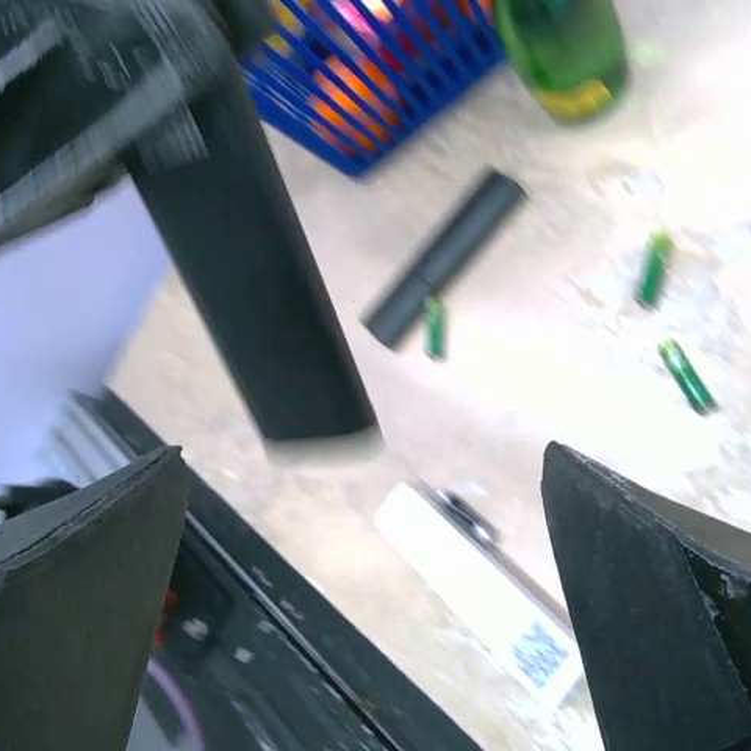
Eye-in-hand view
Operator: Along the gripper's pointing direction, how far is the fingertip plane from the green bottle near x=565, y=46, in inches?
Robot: I'd say 12.3 inches.
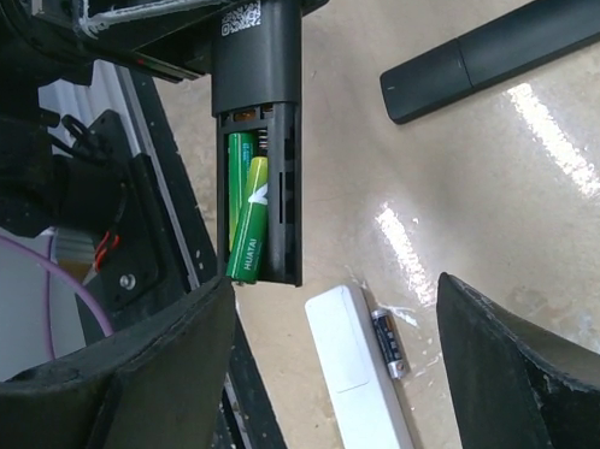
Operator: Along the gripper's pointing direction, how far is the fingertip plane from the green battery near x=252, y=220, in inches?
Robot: I'd say 0.8 inches.
